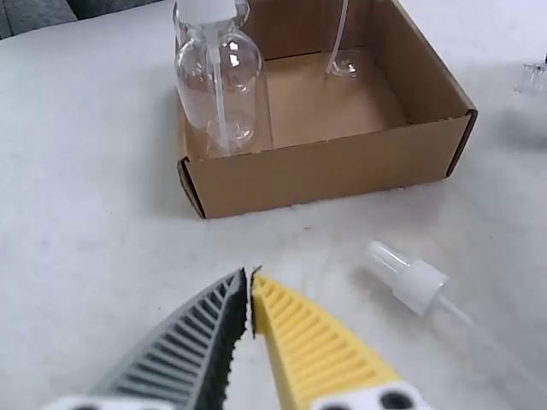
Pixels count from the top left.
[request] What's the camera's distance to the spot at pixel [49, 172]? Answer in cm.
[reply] 30.0
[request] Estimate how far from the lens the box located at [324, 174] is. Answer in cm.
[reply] 24.2
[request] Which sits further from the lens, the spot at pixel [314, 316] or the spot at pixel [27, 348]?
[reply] spot at pixel [27, 348]
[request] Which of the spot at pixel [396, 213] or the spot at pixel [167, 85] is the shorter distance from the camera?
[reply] spot at pixel [396, 213]
